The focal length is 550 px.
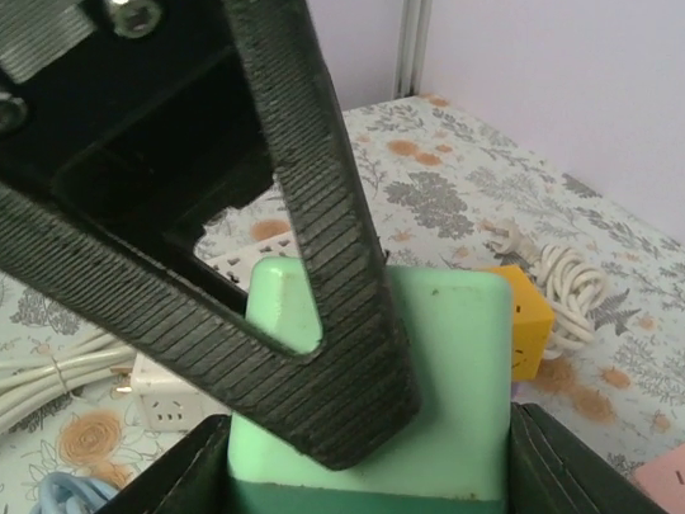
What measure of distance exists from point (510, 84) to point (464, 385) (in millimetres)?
706

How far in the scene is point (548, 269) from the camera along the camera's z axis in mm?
479

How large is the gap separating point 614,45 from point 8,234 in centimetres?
63.8

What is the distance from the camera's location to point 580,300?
17.68 inches

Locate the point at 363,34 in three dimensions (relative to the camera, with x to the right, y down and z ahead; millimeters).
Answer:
(31, -320, 778)

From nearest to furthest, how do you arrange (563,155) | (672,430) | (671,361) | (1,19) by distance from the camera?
(1,19), (672,430), (671,361), (563,155)

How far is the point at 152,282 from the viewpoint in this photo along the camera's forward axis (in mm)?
71

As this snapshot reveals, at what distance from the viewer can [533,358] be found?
1.217 feet

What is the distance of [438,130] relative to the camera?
0.746 m

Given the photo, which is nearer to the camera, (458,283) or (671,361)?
(458,283)

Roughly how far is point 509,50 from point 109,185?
676 mm

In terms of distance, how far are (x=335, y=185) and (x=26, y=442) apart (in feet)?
1.270

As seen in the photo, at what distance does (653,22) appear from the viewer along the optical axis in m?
0.520

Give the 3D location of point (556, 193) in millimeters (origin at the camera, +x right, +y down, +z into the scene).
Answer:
(255, -75, 636)

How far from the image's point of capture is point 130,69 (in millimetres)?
73

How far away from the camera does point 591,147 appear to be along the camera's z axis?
63.2cm

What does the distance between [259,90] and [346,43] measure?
2.486 ft

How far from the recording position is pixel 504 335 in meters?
0.081

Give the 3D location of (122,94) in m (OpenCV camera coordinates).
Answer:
(-0.030, -0.022, 0.075)

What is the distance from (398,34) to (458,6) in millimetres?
105

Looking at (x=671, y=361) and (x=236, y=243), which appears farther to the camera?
(x=236, y=243)

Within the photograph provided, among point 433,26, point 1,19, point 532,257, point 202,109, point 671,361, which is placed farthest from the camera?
point 433,26

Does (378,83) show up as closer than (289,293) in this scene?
No
